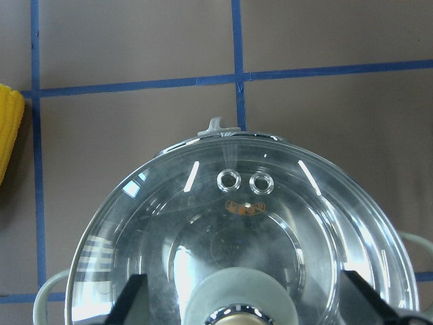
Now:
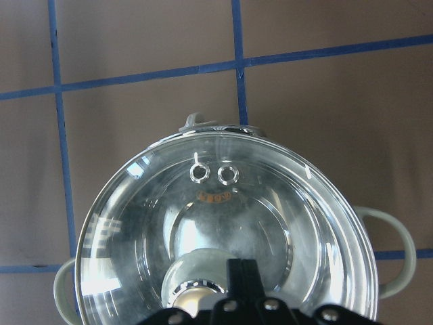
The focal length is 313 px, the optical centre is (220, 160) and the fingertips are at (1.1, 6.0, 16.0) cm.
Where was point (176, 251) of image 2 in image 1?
[175, 275]
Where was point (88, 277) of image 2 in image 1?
[80, 301]
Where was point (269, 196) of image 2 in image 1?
[282, 212]
